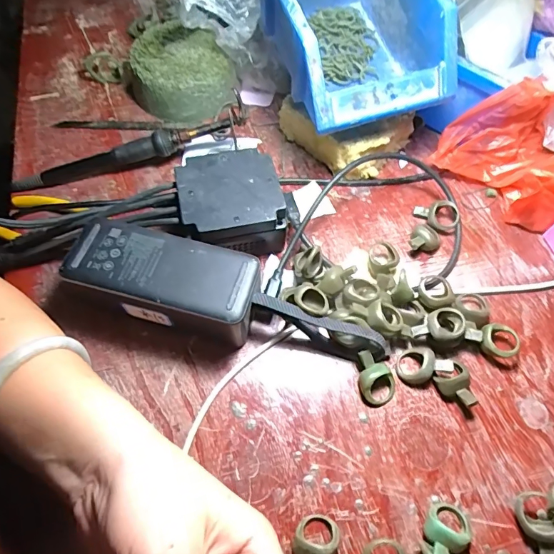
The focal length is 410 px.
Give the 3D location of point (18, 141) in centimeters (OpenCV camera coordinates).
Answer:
(-24.5, -12.8, 39.3)

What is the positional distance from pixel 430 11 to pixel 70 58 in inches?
14.59

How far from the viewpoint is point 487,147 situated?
376 mm

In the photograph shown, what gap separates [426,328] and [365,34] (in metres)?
0.29

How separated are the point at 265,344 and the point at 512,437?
180mm

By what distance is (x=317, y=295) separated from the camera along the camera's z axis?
0.30 m

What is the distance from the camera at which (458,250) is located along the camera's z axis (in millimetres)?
350

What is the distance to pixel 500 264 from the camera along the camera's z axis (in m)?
0.35

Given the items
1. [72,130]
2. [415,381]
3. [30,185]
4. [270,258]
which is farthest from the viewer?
[72,130]

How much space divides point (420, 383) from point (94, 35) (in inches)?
19.75

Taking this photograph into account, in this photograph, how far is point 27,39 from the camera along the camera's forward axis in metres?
0.47

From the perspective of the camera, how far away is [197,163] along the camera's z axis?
1.064 feet

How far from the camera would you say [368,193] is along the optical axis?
0.38 meters

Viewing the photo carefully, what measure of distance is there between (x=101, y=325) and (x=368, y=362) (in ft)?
0.65

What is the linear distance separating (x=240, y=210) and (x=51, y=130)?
23.3 centimetres

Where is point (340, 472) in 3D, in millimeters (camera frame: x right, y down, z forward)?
(41, 125, 266)

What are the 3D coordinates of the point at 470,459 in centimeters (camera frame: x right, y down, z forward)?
(12.7, 12.0, 27.3)

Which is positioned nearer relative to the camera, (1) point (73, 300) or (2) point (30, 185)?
(1) point (73, 300)

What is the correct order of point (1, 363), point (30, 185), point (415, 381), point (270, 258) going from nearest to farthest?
1. point (1, 363)
2. point (415, 381)
3. point (270, 258)
4. point (30, 185)

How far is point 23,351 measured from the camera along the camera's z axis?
0.760ft

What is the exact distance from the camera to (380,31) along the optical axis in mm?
408

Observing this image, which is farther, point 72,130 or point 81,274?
point 72,130
